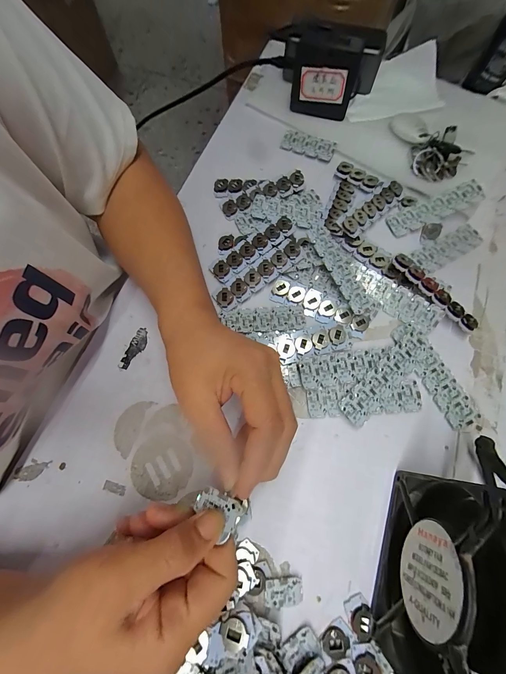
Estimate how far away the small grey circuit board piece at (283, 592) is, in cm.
21.6
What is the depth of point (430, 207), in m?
0.323
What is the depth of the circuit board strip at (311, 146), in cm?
36.9
